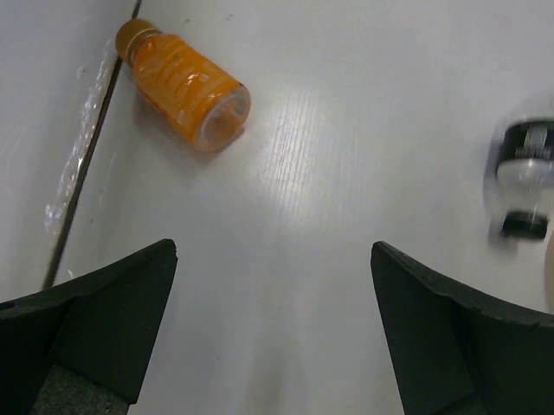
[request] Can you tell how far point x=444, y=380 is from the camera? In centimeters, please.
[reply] approx. 8.1 cm
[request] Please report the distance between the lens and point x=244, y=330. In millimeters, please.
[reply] approx. 271 mm
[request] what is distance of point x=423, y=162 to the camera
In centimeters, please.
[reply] approx. 32.5 cm
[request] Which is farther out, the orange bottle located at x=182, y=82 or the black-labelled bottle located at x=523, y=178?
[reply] the black-labelled bottle
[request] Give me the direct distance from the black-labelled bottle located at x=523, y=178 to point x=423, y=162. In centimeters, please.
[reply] approx. 8.3 cm
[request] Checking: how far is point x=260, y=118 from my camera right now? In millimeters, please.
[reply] approx. 311 mm
